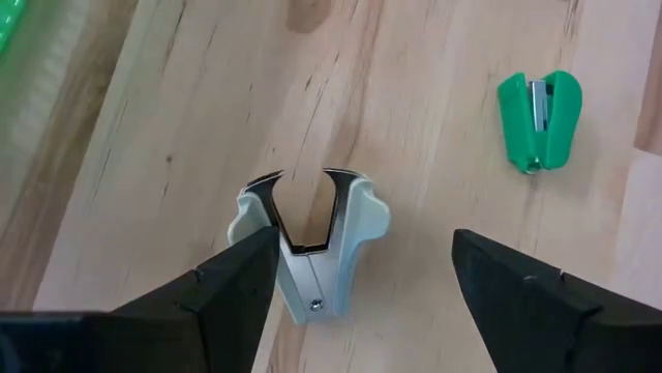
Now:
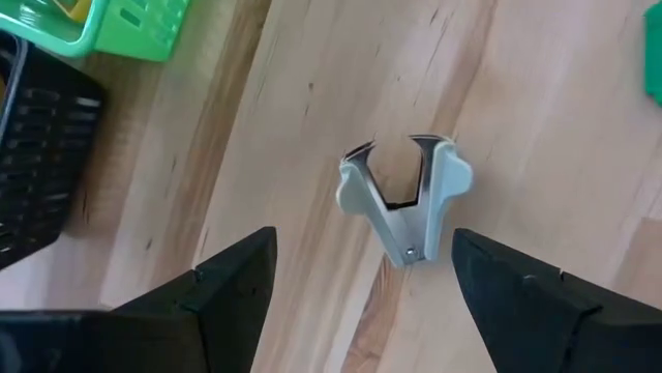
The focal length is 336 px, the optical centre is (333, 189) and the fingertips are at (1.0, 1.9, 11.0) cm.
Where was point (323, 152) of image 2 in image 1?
[188, 237]
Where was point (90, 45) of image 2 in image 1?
out of view
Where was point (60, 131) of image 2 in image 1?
out of view
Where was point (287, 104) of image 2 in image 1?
[140, 180]
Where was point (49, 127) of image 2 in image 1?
out of view
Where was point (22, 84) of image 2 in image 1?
out of view
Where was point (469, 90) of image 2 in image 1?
[351, 156]
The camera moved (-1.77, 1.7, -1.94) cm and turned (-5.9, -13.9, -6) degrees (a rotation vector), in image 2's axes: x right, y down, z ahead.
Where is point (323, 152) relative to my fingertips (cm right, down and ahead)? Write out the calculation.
Match in image 1: (188, 237)
Lens distortion: small
Corrected for the turn = (188, 237) rotated by (5.9, 13.9, 6) degrees = (276, 190)
Parallax in x = 276 − 323 = -47 px
Pixels from centre = 276 − 333 = -57 px
Depth = (focal length × move right − pixels from centre × move ahead) / parallax = (336 × (-1.77) − (-57) × (-1.94)) / (-47) = (-594.72 − 110.58) / (-47) = -705.3 / (-47) = 15.0 cm
Right of the camera = (x − centre x) × depth / focal length = (323 − 333) × 15.0 / 336 = -0.4 cm
Down from the camera = (y − centre y) × depth / focal length = (152 − 189) × 15.0 / 336 = -1.7 cm
From the fingertips = (right, down, depth) − fingertips = (-0.4, -1.7, 15.0) − (1.0, 1.9, 11.0) = (-1.4, -3.6, 4.0) cm
Between the fingers? no
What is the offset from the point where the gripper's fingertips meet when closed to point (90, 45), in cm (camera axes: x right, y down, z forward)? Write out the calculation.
Match in image 1: out of view, so can't triangulate
Depth by eye ≈ 10.9 cm
Right of the camera = (x − centre x) × depth / focal length = (90 − 333) × 10.9 / 336 = -7.9 cm
Down from the camera = (y − centre y) × depth / focal length = (45 − 189) × 10.9 / 336 = -4.7 cm
From the fingertips = (right, down, depth) − fingertips = (-7.9, -4.7, 10.9) − (1.0, 1.9, 11.0) = (-8.9, -6.6, -0.1) cm
Between the fingers? no
